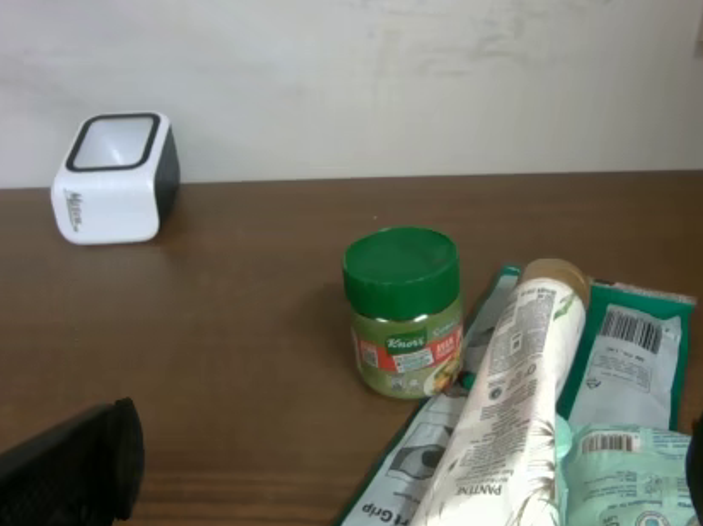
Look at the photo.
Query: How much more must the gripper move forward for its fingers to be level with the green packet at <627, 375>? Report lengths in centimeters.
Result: 19.2
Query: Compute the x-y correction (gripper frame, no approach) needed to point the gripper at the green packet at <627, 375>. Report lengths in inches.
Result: 5.3 to the right and 5.5 down
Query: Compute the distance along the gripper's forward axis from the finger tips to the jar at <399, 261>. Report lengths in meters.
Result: 0.196
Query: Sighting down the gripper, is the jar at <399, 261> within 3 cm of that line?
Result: no
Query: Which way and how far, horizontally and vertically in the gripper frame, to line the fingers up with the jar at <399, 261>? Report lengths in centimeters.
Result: 0.2 to the left and 6.6 down
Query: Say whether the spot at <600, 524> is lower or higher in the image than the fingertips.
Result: lower
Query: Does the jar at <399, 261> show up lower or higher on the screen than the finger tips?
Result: higher
